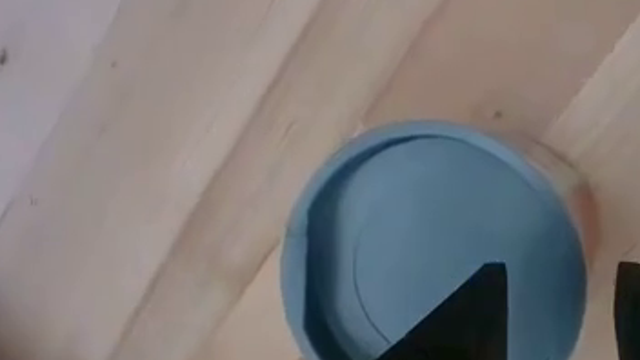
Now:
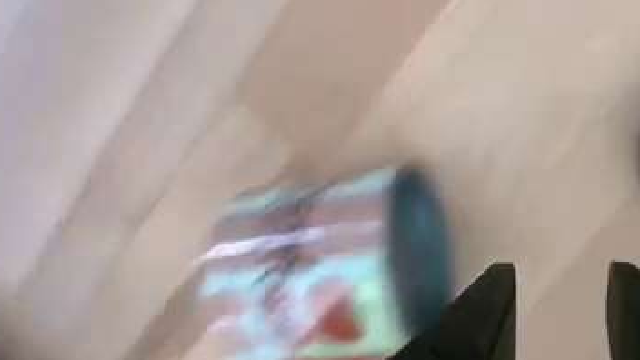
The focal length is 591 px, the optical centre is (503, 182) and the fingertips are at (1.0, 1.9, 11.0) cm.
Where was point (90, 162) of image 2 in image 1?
[192, 201]
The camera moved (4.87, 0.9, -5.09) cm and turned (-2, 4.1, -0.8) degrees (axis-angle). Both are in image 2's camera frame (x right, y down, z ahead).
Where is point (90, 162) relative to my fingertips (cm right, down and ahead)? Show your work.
In image 1: (192, 201)
Lens distortion: too large to triangulate
Estimated depth: about 23.8 cm
Right of the camera: about -16.9 cm
Down from the camera: about -0.8 cm
Offset = (right, down, depth) - fingertips = (-16.9, -0.8, 23.8) - (1.0, 1.9, 11.0) = (-17.9, -2.7, 12.8) cm
Between the fingers? no
